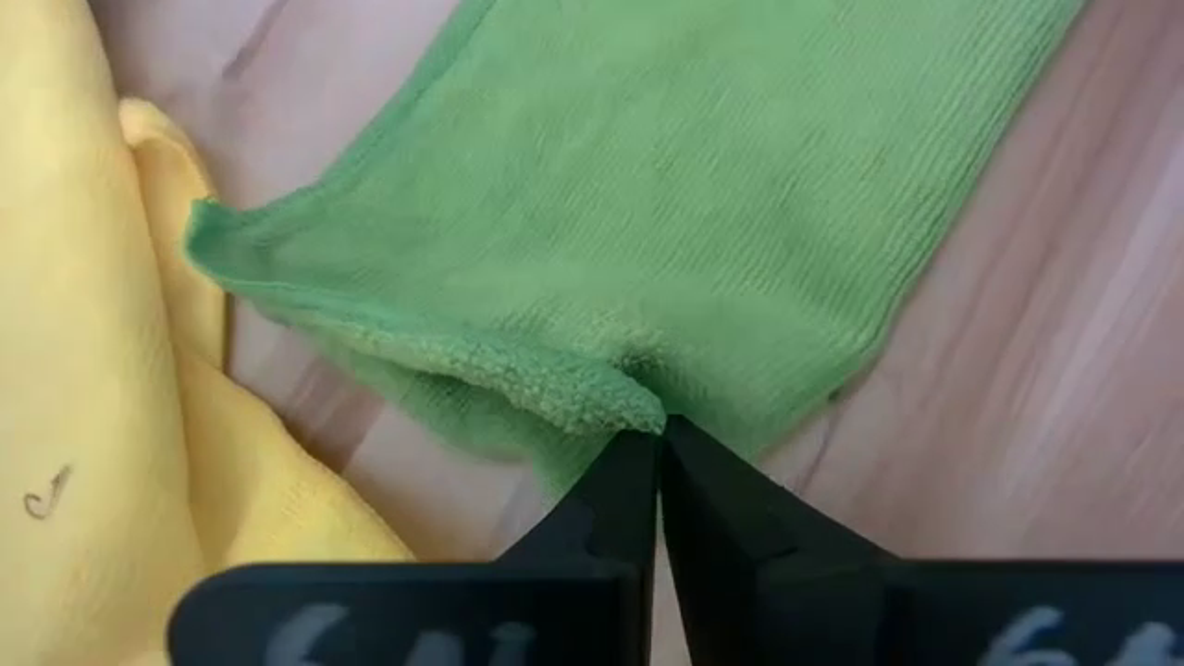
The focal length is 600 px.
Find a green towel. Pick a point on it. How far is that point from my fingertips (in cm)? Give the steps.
Where the fingertips would meet: at (653, 444), depth ≈ 11.0 cm
Green towel: at (611, 241), depth ≈ 14.5 cm
Ahead = object depth - fingertip depth = 14.5 - 11.0 = 3.5 cm
Right of the fingertips ≈ -0.7 cm
Down from the fingertips ≈ -4.3 cm
Straight-line distance = √(ahead² + right² + down²) = √(3.5² + (-0.7)² + (-4.3)²) = 5.6 cm
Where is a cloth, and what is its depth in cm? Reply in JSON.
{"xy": [161, 483], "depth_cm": 14.2}
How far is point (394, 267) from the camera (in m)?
0.16
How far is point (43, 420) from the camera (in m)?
0.15
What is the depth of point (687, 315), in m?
0.13
